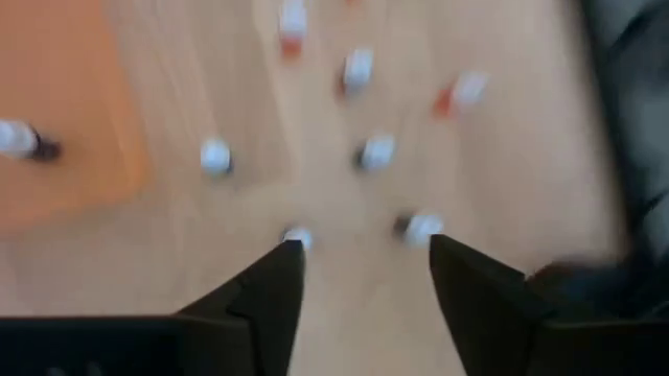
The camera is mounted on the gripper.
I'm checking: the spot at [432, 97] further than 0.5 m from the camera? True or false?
false

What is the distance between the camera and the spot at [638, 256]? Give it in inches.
~12.2 in

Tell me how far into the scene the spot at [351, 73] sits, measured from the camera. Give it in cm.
~22.9 cm

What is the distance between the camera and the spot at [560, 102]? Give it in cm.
~30.7 cm

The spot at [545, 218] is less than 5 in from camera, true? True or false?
false

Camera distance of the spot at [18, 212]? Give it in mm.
~208 mm

